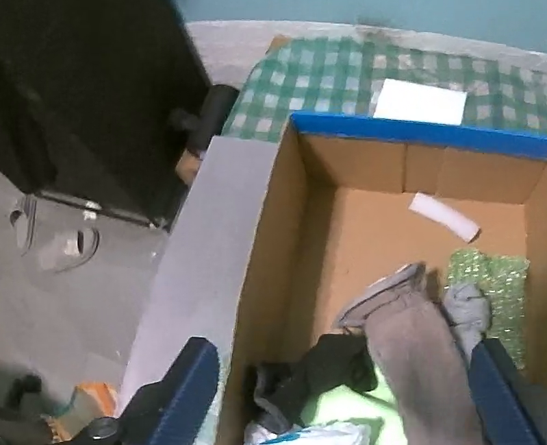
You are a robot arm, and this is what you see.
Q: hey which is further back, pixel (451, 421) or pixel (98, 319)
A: pixel (98, 319)
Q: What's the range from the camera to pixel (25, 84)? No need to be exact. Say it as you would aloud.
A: sixty-eight centimetres
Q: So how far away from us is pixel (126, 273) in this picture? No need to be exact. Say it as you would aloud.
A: one hundred twenty-nine centimetres
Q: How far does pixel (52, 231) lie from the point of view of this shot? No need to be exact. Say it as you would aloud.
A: one hundred forty-four centimetres
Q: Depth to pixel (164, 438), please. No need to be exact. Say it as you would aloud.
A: eight centimetres
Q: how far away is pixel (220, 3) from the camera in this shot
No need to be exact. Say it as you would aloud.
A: one hundred centimetres
